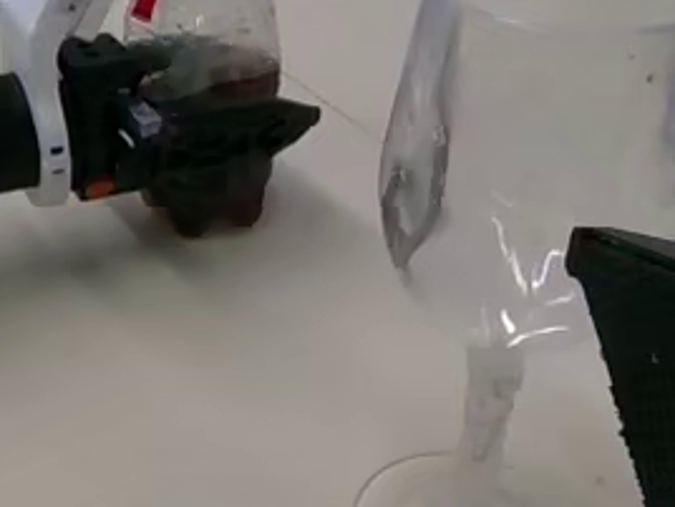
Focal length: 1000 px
dist the surface at (109, 480) to the surface at (542, 198)? (Unit: centimeters) Number only.
18.5
distance camera the surface at (474, 477)
(Unit: centimeters) Number only.
32.1
the surface at (270, 268) vs the surface at (109, 480), which is further away
surface at (270, 268)
dist the surface at (86, 192) to the surface at (270, 268)? (Unit: centimeters) Number only.
9.3
What is the Euclidean distance between the surface at (56, 240) and the surface at (401, 452)? (Unit: centimeters) Number only.
18.5
What's the range from the camera to the surface at (401, 452)? (Unit: centimeters) Number only.
36.0
I want to know how far the surface at (56, 240) is from the camera. (Unit: centimeters) Number only.
44.3
